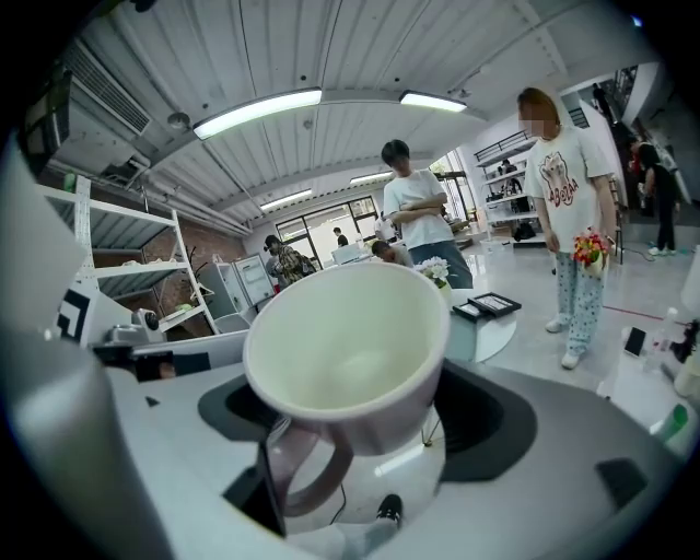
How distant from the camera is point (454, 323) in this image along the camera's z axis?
0.483 m

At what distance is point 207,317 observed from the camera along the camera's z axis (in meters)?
1.186

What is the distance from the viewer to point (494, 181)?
230.9cm

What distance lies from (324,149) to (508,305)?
3.342 metres

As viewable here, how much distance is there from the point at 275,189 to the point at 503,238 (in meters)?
4.567

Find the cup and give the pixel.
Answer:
(348, 353)

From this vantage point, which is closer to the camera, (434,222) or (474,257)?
(434,222)

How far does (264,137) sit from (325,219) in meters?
2.871

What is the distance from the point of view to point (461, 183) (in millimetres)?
4529

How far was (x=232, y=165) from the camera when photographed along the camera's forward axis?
6.167ft

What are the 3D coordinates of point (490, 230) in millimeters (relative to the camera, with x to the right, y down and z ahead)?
(2864, -1036, 2829)

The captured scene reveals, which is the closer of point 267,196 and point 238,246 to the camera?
point 267,196

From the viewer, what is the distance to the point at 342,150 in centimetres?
272.1

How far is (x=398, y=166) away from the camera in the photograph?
1.027m

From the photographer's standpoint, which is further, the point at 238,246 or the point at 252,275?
the point at 238,246

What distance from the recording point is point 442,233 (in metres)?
1.042

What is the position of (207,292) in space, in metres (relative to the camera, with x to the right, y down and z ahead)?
(-1.709, 0.154, 1.543)

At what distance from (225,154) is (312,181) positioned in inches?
80.91
